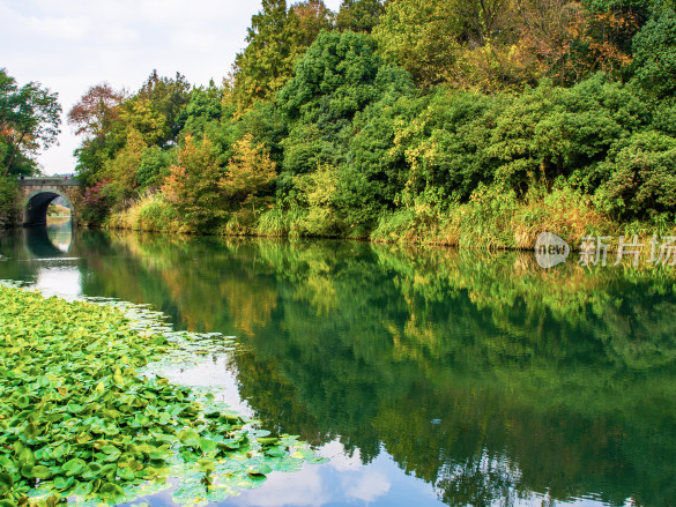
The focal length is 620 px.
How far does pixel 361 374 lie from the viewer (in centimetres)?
630

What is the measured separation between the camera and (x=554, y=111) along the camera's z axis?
18130 millimetres

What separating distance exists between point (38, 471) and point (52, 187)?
2026 inches

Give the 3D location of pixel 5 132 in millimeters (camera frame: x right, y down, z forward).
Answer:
(-27266, -9945, 50160)

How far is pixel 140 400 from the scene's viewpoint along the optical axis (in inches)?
186

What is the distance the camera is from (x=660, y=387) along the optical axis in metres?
5.91

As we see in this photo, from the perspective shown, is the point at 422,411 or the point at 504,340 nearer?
the point at 422,411

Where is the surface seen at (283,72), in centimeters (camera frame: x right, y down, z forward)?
(-297, -994, 3372)

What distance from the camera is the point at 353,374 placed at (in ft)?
20.7

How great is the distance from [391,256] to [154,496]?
15.3 m

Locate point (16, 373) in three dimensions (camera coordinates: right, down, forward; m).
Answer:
(-2.68, 1.00, 5.11)

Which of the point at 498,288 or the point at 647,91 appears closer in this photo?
the point at 498,288

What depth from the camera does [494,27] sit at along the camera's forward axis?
2673cm

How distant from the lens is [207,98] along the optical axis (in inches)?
1691

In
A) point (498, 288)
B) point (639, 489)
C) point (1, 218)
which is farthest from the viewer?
point (1, 218)

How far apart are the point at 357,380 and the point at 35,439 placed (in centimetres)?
304

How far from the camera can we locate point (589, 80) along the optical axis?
1867 cm

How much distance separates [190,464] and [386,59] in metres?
28.0

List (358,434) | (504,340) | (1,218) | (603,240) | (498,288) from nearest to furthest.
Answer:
1. (358,434)
2. (504,340)
3. (498,288)
4. (603,240)
5. (1,218)

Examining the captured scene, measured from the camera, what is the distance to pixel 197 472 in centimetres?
383

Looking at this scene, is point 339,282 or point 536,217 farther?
point 536,217

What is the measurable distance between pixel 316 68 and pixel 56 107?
117 ft

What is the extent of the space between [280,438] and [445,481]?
1.26 metres
